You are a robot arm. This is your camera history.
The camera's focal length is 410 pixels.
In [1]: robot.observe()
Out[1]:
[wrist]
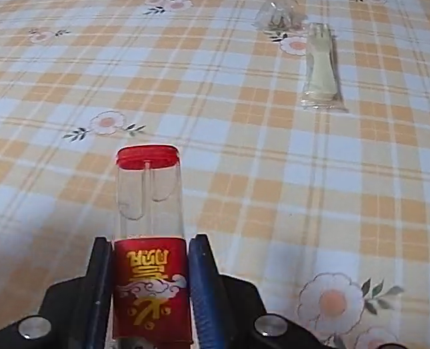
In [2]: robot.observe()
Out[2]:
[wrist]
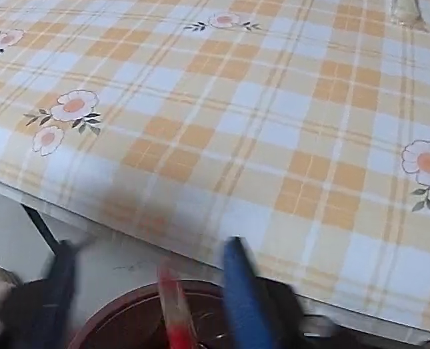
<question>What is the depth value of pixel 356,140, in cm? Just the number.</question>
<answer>26.7</answer>
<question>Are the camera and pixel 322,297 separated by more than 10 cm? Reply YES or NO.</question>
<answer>YES</answer>
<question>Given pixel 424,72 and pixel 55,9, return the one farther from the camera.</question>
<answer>pixel 55,9</answer>
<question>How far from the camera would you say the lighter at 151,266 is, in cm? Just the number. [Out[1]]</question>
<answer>11.7</answer>
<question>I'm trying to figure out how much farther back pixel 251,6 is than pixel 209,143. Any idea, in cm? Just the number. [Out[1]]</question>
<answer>15.8</answer>
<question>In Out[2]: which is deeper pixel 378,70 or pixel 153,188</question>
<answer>pixel 378,70</answer>
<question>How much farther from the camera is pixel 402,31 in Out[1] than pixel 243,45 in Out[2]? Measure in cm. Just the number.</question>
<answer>7.7</answer>
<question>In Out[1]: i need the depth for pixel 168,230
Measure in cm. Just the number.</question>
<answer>12.8</answer>
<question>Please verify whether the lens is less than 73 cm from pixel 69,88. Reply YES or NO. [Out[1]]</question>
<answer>YES</answer>
